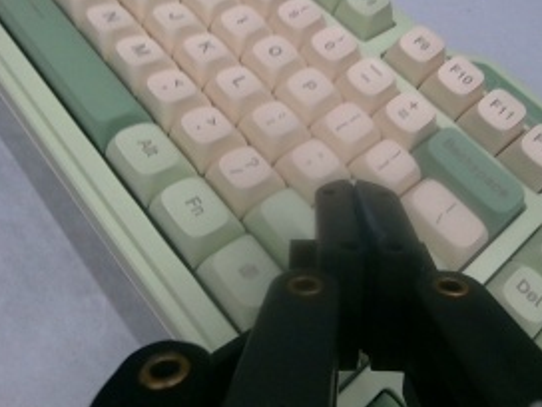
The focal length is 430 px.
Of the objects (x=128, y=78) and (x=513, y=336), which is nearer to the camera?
(x=513, y=336)

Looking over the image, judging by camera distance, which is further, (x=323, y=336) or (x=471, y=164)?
(x=471, y=164)

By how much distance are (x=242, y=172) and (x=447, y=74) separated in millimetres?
82

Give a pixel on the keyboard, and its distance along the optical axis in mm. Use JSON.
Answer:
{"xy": [244, 86], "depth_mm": 142}

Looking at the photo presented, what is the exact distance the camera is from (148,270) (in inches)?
4.64

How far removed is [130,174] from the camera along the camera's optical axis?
4.96 inches

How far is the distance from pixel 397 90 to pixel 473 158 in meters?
0.036

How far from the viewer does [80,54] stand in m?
0.144

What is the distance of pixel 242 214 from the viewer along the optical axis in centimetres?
12.3

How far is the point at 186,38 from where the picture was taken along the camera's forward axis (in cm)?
15.1

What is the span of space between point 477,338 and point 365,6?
0.462 feet

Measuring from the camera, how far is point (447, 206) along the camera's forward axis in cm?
12.4

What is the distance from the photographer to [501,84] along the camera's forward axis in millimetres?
158

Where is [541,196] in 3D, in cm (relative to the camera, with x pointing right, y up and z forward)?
(8.9, 0.2, 13.4)

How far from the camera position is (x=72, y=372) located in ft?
0.398

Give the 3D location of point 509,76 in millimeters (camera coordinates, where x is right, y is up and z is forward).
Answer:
(95, 51, 163)

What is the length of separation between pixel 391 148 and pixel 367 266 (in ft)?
0.217

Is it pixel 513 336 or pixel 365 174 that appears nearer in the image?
pixel 513 336
